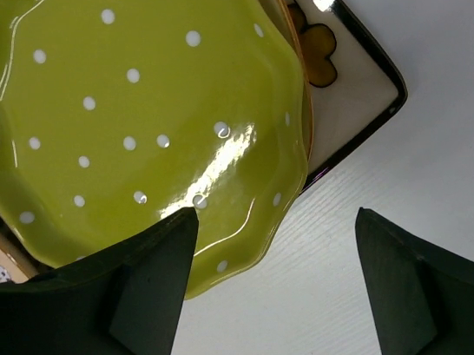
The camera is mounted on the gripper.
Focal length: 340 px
Prompt: If you swept your gaze across the photo from one side edge to the other, which edge, left or right, should you start from to reach the lime-green plate at pixel (140, 108) as late as possible?
Response: Right.

Prompt: Suppose the image is cut down the middle and the two halves trade places. Would the part of the square plate at pixel (347, 82) then sit in the right-hand half?
Response: No.

